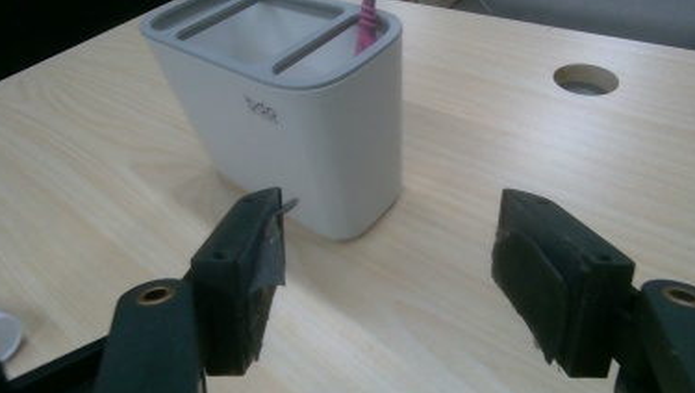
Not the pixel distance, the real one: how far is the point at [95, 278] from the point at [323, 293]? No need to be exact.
approx. 0.15 meters
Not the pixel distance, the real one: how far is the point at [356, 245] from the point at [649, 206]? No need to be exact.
approx. 0.18 meters
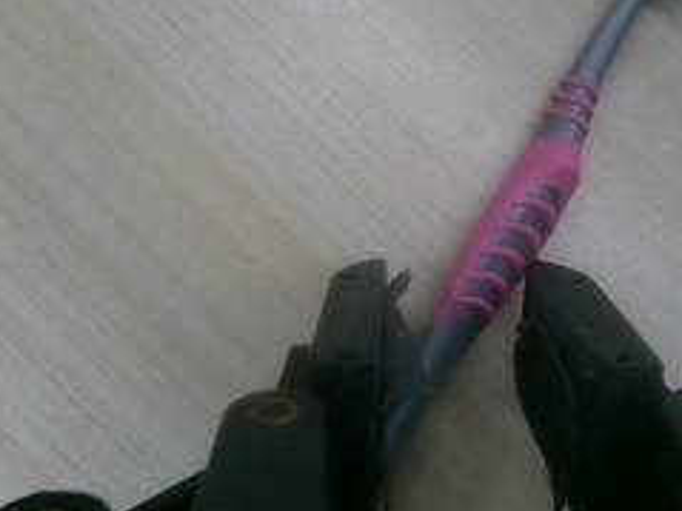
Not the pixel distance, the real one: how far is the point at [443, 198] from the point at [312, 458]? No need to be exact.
approx. 0.07 meters
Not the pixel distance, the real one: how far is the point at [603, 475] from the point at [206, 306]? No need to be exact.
approx. 0.08 meters
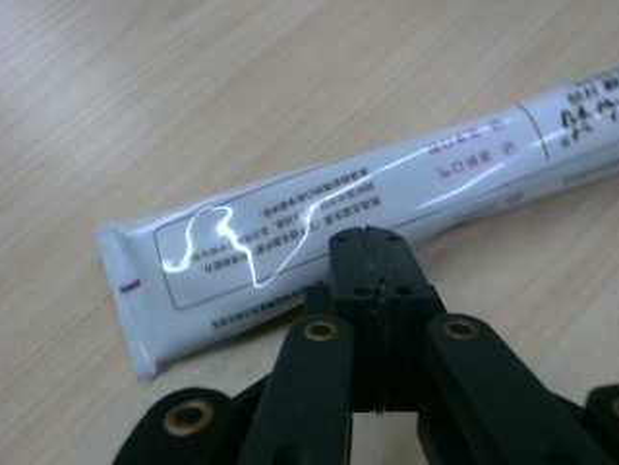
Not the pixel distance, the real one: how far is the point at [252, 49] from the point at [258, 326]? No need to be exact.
approx. 0.12 meters
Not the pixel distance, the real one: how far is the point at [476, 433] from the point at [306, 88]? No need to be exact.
approx. 0.14 meters
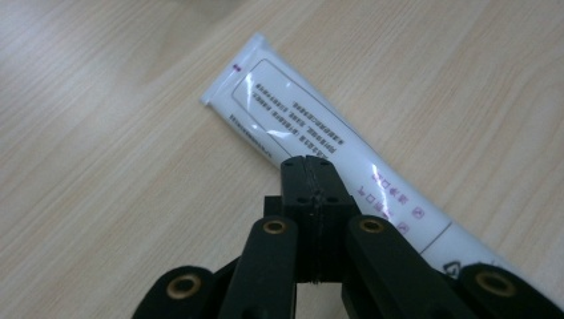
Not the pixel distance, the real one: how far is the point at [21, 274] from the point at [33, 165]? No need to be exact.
approx. 0.06 meters
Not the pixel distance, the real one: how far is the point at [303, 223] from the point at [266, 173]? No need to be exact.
approx. 0.06 meters
